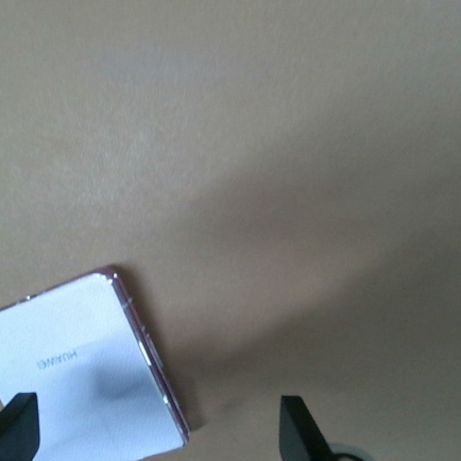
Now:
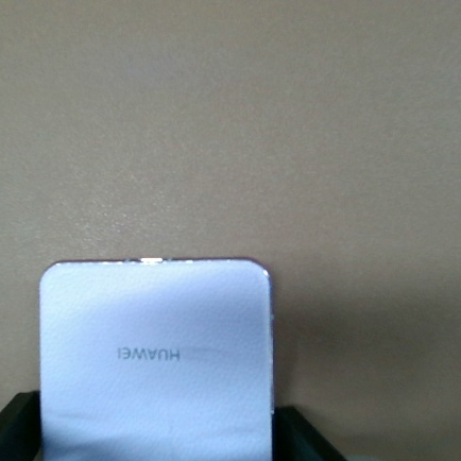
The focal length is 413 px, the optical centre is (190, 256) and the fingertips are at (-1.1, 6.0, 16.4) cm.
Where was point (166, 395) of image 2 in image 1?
[79, 381]
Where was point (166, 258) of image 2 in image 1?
[42, 293]
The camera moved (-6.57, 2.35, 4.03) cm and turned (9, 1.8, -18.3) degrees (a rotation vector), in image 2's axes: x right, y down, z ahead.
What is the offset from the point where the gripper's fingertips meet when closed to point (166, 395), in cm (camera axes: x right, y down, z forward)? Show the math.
In image 1: (79, 381)
Lens distortion: small
With the camera's turn undone = (79, 381) rotated by (-9, -1.8, 18.3) degrees = (12, 409)
Parallax in x = 12 - 166 = -154 px
Pixels from centre = 12 - 190 = -178 px
Depth = (focal length · move right - pixels from centre · move ahead) / parallax = (413 · (-6.57) - (-178) · 4.03) / (-154) = (-2713.41 - (-717.34)) / (-154) = -1996.07 / (-154) = 13.0 cm
Right of the camera = (x - centre x) · depth / focal length = (166 - 190) · 13.0 / 413 = -0.8 cm
Down from the camera = (y - centre y) · depth / focal length = (395 - 256) · 13.0 / 413 = 4.4 cm
From the fingertips = (right, down, depth) - fingertips = (-0.8, 4.4, 13.0) - (-1.1, 6.0, 16.4) = (0.3, -1.6, -3.4) cm
Between the fingers? no
